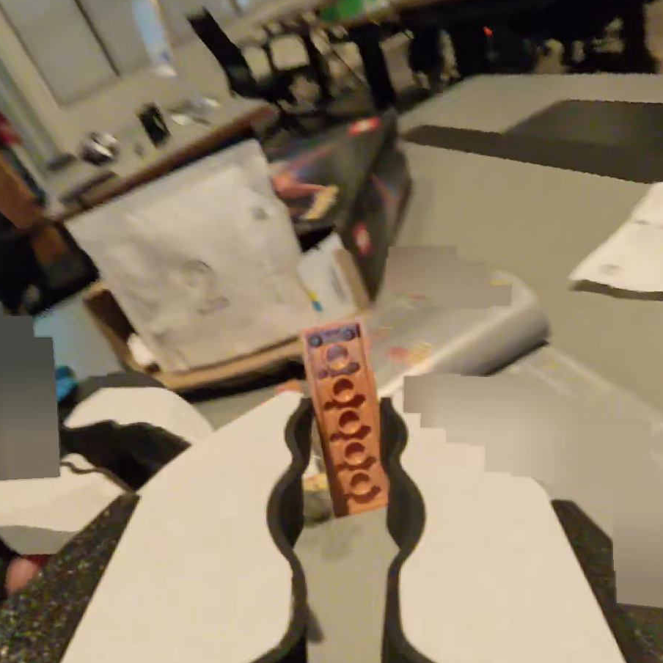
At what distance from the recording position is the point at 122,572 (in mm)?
76

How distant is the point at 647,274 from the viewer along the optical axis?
1.226 feet

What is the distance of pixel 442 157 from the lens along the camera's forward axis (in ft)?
2.42

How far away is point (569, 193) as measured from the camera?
20.79 inches

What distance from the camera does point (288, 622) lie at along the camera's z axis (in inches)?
2.69

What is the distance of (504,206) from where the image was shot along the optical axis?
0.56 meters

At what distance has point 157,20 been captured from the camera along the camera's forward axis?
2.29 m

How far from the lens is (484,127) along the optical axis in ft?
2.48
